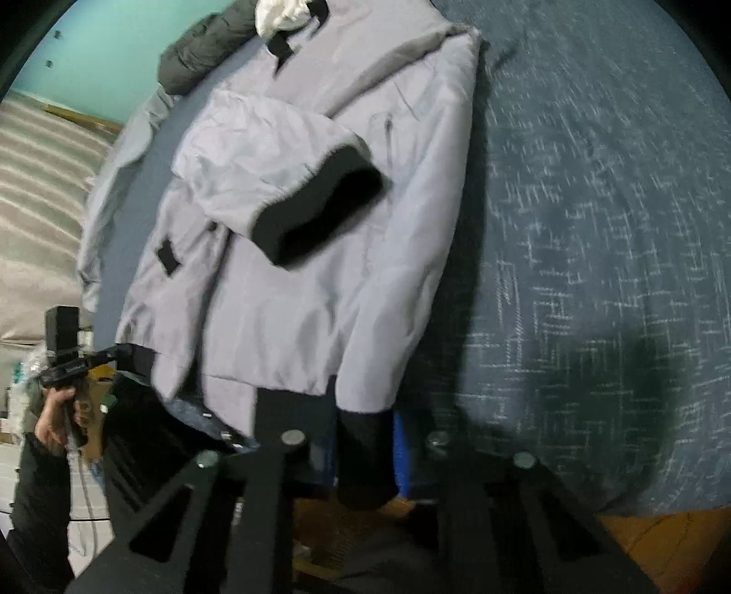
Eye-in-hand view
Q: From the camera's point of view, is the black hem at column 360, row 448 or pixel column 434, row 232 farther away?
A: pixel column 434, row 232
Q: distance from camera to pixel column 145, row 315 (inches)? Roughly is fine. Just the number.
A: 12
Q: How far is pixel column 440, row 254 from me, looking through this camera (inches)? Roughly is fine. Just the number.
A: 4
Q: Going by depth from the camera, is pixel column 601, row 378 the nearer one relative to pixel column 195, row 418?
A: Yep.
Q: The black hem at column 360, row 448 and pixel column 195, row 418: distance (inches)? Roughly is fine. Just the number.
A: 9
Q: how about pixel column 234, row 181, is it farther than 6 inches from the camera
A: Yep.
Q: How far does the camera sit from pixel column 292, row 112 (inches)? Roughly is fine. Just the number.
A: 9
